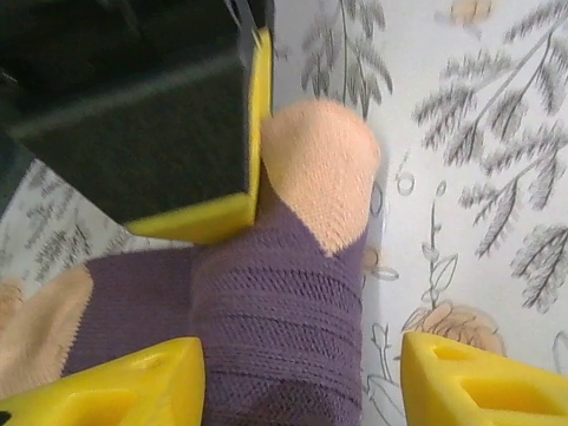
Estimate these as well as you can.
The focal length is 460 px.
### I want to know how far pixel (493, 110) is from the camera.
About 149 millimeters from the camera.

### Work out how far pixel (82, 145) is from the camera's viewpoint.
104 millimeters, roughly.

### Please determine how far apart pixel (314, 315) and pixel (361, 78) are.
The distance is about 96 millimeters.

